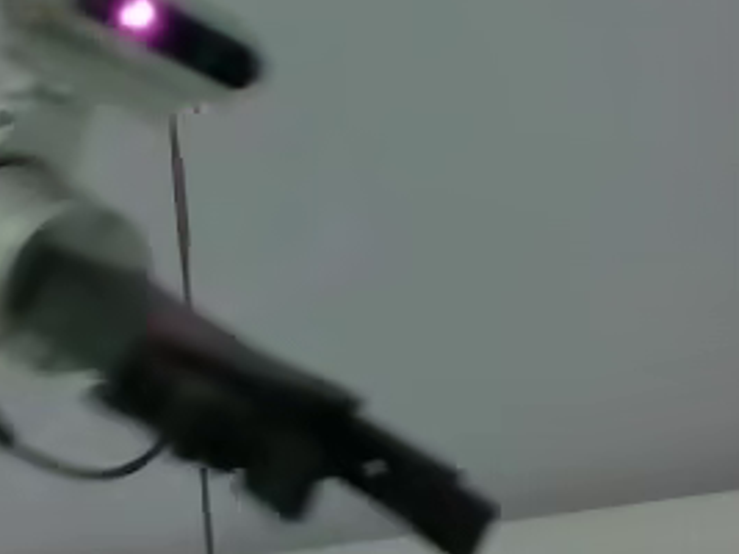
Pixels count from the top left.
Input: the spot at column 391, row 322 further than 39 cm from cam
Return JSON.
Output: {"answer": true}
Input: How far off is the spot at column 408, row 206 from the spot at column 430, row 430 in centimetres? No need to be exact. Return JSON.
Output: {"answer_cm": 12}
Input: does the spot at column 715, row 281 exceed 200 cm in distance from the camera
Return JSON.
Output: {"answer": false}
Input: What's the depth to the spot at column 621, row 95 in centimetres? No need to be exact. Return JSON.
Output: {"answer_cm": 89}
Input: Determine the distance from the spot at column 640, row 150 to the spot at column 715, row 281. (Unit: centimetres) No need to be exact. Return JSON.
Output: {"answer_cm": 8}
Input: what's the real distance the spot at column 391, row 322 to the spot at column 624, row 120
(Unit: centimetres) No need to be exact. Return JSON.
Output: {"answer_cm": 16}
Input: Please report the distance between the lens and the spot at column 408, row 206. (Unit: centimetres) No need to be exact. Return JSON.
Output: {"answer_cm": 86}
